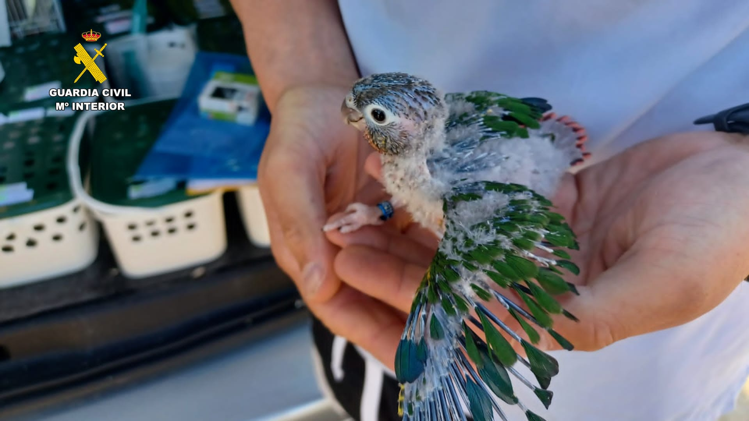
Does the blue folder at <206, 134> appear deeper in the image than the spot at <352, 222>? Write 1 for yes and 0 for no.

1

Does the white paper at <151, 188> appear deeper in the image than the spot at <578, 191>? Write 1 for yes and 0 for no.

1

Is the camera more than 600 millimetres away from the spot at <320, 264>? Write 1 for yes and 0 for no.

1

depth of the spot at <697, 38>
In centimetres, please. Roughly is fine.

81

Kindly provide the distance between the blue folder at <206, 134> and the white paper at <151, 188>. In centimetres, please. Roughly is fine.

13

